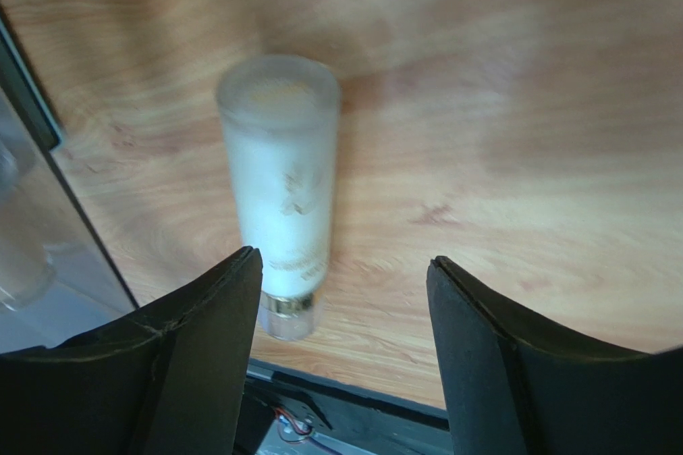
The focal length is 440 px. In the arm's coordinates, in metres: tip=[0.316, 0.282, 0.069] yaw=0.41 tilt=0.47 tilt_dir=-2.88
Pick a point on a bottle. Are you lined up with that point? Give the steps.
Bottle: pixel (283, 187)
Where the gripper would land: (401, 167)
Offset right in the picture ~ -0.032 m
Offset up in the picture ~ 0.009 m (as if seen from straight overhead; perspective puts the point's pixel below the landing spot)
Picture right, in the arm's axes = (cos(yaw), sin(yaw)) = (cos(0.41), sin(0.41)) = (0.917, 0.399)
Picture up, in the arm's axes = (-sin(yaw), cos(yaw)) = (-0.399, 0.917)
Move = offset right * picture right + offset up * picture up = -0.032 * (0.917, 0.399) + 0.009 * (-0.399, 0.917) = (-0.033, -0.005) m
Goal = tip + move = (0.316, 0.282) + (-0.033, -0.005) = (0.283, 0.277) m
Distance to move = sqrt((-0.033)**2 + (-0.005)**2) = 0.033 m
Lined up (within 0.02 m)? 0.033 >= 0.02, so no
